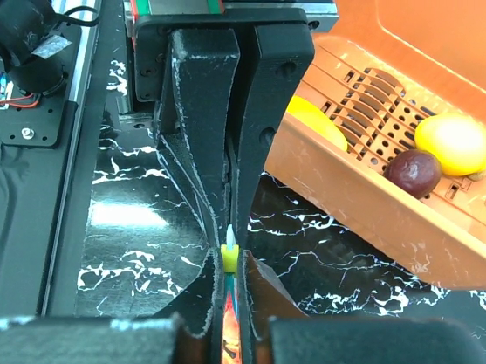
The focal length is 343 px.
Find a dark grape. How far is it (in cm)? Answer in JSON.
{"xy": [413, 172], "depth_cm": 37.9}
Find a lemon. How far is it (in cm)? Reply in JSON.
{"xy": [452, 143], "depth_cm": 39.0}
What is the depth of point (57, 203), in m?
0.417
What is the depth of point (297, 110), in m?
0.382
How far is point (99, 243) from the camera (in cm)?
40.7
